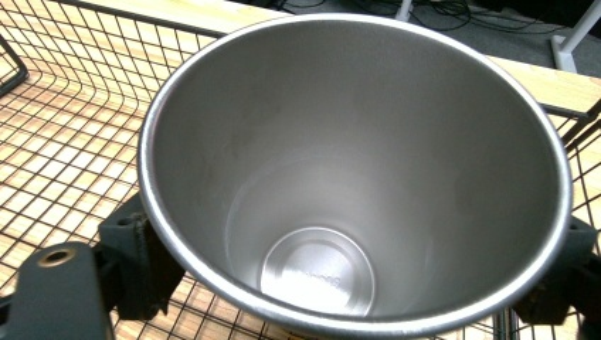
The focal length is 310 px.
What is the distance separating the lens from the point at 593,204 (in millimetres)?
190

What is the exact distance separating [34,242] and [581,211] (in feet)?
1.04

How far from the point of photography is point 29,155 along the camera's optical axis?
0.662 feet

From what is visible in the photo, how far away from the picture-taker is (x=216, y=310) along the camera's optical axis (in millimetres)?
149

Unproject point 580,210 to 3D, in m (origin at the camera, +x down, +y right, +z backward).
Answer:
(0.025, 0.172, -0.188)

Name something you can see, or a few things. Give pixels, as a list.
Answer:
- cup [355,176]

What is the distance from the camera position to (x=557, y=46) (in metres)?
1.38

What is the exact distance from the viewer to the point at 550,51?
141.7cm

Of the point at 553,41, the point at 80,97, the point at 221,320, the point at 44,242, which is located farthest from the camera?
the point at 553,41

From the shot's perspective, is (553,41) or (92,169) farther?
(553,41)

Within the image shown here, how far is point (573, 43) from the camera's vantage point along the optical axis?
1.30m

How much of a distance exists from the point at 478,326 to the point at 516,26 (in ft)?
6.25

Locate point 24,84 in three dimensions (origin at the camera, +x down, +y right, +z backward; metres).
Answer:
(-0.068, -0.219, -0.243)

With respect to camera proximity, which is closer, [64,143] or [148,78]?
[64,143]

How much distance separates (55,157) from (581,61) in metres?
1.89

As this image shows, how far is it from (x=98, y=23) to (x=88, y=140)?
16.1 centimetres

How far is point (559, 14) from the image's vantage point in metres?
1.52

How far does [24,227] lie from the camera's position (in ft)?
0.57
